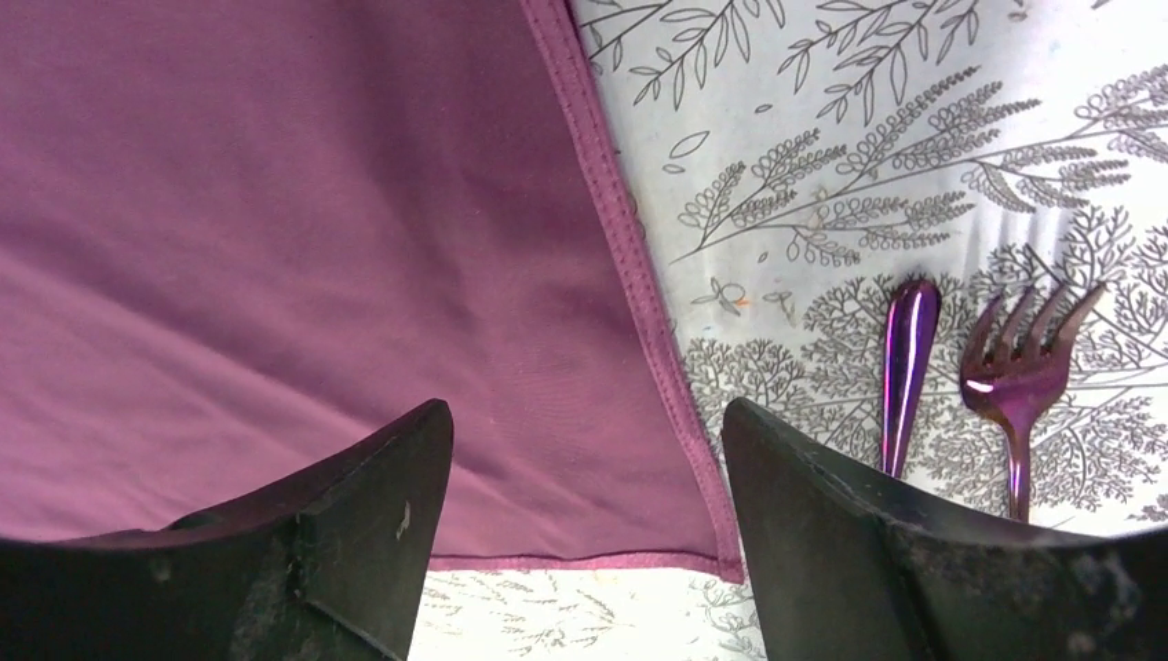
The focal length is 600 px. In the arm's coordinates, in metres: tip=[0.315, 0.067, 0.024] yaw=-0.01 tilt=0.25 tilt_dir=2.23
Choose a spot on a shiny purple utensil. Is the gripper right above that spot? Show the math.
Shiny purple utensil: at (913, 310)
Going straight down, the gripper lands at: (599, 355)
Offset right in the image ≈ 0.075 m
Offset up in the image ≈ 0.025 m
Image right, in the arm's axes = (cos(yaw), sin(yaw)) = (cos(-0.01), sin(-0.01)) = (1.000, -0.010)
Image up, in the arm's axes = (-sin(yaw), cos(yaw)) = (0.010, 1.000)
Move = offset right × image right + offset up × image up = 0.075 × (1.000, -0.010) + 0.025 × (0.010, 1.000) = (0.075, 0.024) m
Target = tip + move = (0.315, 0.067) + (0.075, 0.024) = (0.390, 0.091) m
Length of the move = √(0.075² + 0.024²) = 0.079 m
Lined up (within 0.02 m)? 0.079 ≥ 0.02, so no
